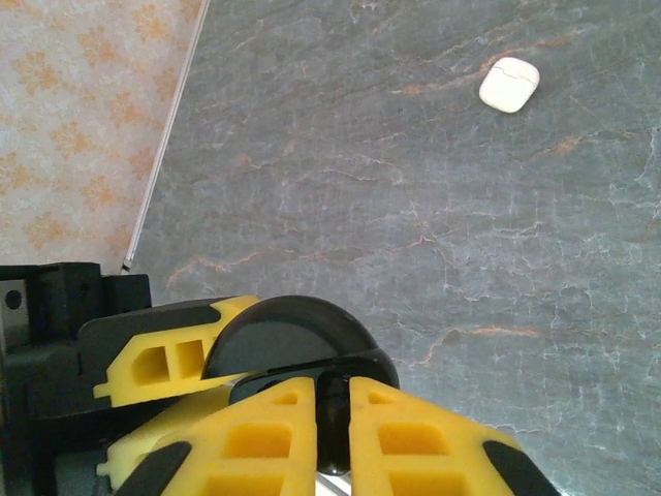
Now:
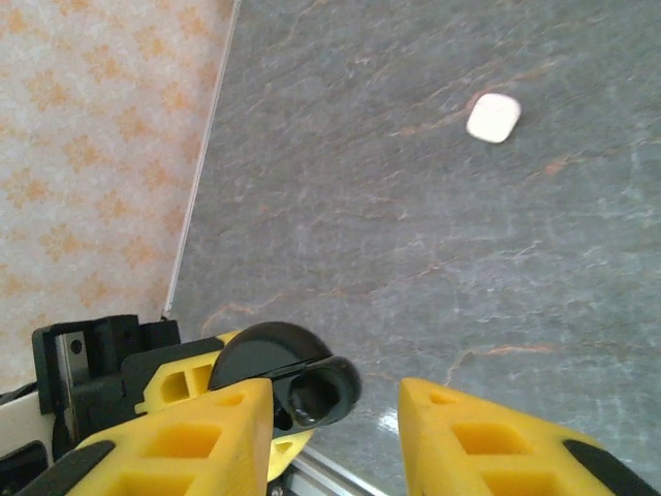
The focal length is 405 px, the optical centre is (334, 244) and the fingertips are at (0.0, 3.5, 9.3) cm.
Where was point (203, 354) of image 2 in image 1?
[192, 327]
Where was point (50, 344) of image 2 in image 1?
out of view
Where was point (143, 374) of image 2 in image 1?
[108, 346]
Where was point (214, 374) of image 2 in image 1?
[213, 355]
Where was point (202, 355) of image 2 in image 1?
[190, 328]
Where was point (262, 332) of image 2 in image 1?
[283, 310]
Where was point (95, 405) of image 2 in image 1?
[37, 382]
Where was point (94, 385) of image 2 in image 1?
[37, 356]
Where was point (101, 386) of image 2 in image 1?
[48, 358]
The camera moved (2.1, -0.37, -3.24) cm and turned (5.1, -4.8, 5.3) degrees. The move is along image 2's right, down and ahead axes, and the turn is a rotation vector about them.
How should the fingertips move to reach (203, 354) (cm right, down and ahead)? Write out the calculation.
In image 1: (192, 327)
Lens distortion: small
With the camera's turn undone = (192, 327) rotated by (-5.1, 4.8, -5.3) degrees = (236, 374)
Disparity in x = 236 − 203 = 33 px
Pixels from centre = 236 − 334 = -98 px
Depth = (focal length × move right − pixels from centre × move ahead) ÷ disparity = (405 × 2.1 − (-98) × (-3.24)) ÷ 33 = (850.5 − 317.52) ÷ 33 = 532.98 ÷ 33 = 16.2 cm
Right of the camera = (x − centre x) × depth ÷ focal length = (203 − 334) × 16.2 ÷ 405 = -5.2 cm
Down from the camera = (y − centre y) × depth ÷ focal length = (354 − 244) × 16.2 ÷ 405 = 4.4 cm
From the fingertips = (right, down, depth) − fingertips = (-5.2, 4.4, 16.2) − (0.0, 3.5, 9.3) = (-5.2, 0.9, 6.9) cm
Between the fingers? no
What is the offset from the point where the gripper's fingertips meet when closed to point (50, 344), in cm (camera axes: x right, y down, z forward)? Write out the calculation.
In image 1: out of view, so can't triangulate
Estimated depth ≈ 16.0 cm
Right of the camera ≈ -11.4 cm
Down from the camera ≈ 4.0 cm
From the fingertips = (right, down, depth) − fingertips = (-11.4, 4.0, 16.0) − (0.0, 3.5, 9.3) = (-11.4, 0.5, 6.7) cm
Between the fingers? no
